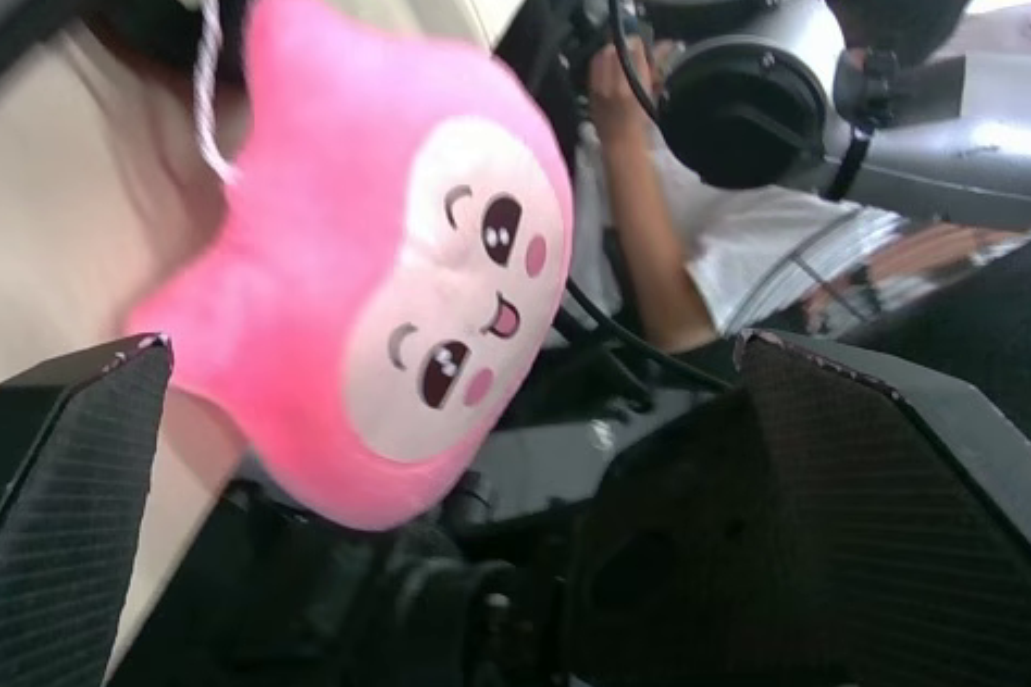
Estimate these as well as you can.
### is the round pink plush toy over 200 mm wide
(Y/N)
N.

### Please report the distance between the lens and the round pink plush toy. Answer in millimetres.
158 mm.

